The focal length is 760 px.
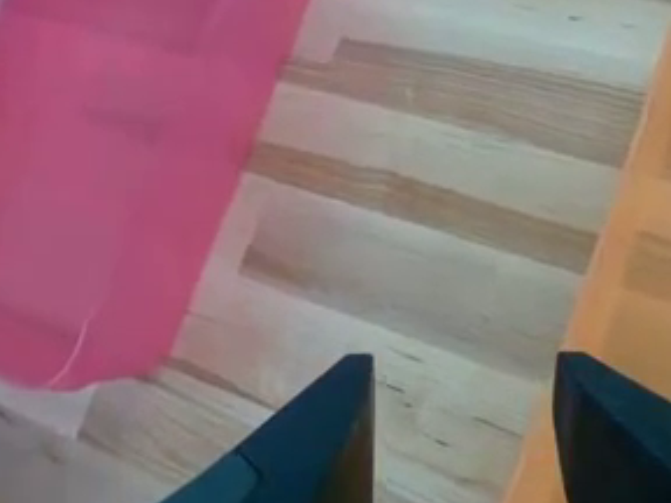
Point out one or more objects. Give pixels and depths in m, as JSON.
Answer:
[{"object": "pink bin", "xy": [40, 91], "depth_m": 0.384}]

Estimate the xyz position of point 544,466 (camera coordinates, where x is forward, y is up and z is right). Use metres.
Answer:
(0.271, -0.079, 0.076)

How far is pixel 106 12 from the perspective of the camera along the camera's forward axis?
38.2 cm

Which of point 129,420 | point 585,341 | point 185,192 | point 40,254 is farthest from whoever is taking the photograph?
point 40,254

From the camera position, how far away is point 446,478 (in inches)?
11.07

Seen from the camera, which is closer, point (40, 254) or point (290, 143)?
point (290, 143)

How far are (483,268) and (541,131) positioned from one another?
60 mm

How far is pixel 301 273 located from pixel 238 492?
0.825ft

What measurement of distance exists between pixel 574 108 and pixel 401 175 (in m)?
0.07

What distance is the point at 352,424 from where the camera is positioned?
8.2cm

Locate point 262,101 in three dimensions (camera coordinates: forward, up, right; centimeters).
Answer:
(33.6, 6.6, -3.1)

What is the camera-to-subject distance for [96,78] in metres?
0.38

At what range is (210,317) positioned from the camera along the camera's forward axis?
327mm

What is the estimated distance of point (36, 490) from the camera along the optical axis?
335mm

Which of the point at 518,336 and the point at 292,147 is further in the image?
the point at 292,147

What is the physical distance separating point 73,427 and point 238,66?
0.17 meters

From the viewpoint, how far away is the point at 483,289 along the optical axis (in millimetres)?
292

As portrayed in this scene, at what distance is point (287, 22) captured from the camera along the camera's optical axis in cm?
33.3
